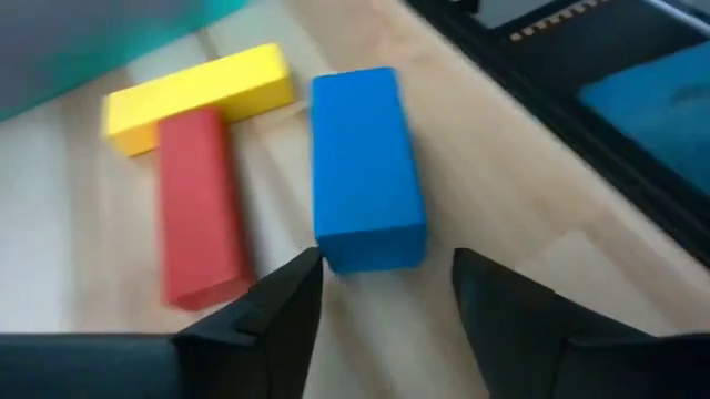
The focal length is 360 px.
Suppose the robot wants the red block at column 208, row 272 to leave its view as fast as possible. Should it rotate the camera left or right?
right
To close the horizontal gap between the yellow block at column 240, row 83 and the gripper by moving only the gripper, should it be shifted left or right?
left
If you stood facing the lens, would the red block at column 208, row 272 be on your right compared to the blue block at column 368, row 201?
yes
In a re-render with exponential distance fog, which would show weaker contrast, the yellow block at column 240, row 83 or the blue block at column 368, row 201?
the yellow block
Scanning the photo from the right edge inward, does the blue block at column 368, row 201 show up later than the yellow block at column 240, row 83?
no
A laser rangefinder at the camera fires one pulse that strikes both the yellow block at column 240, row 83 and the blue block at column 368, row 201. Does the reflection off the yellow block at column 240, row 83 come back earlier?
no
